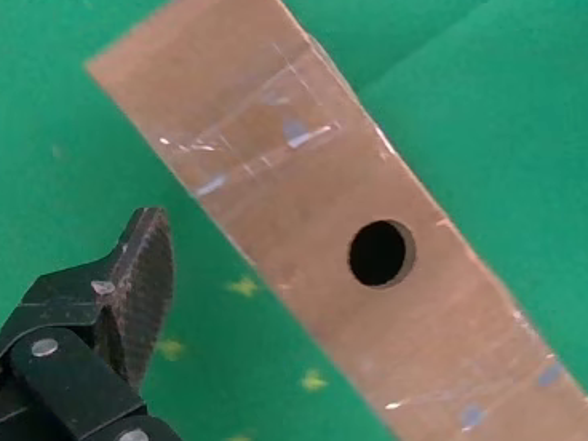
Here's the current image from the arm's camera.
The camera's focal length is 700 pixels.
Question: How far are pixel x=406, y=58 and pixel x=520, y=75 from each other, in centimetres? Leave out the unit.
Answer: 7.6

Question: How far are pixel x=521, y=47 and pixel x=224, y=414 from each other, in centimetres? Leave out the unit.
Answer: 30.5

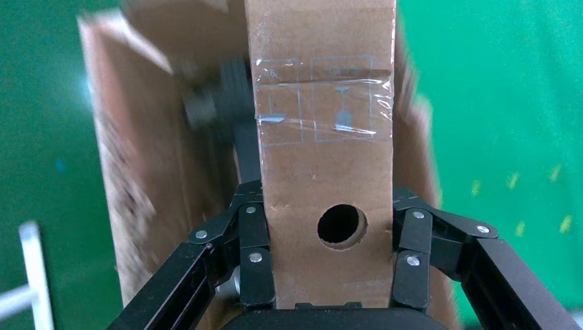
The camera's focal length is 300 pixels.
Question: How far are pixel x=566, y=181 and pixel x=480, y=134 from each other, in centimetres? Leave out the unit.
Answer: 14.6

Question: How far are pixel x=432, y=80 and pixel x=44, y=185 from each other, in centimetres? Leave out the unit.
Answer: 56.7

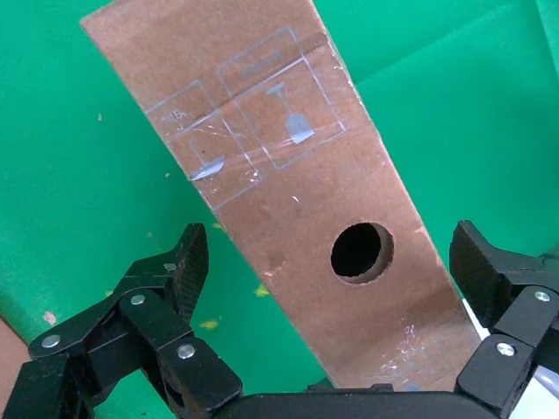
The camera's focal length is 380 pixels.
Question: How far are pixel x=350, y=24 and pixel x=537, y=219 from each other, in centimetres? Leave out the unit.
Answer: 30.1

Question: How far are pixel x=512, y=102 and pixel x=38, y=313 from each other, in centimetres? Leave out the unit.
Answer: 48.1

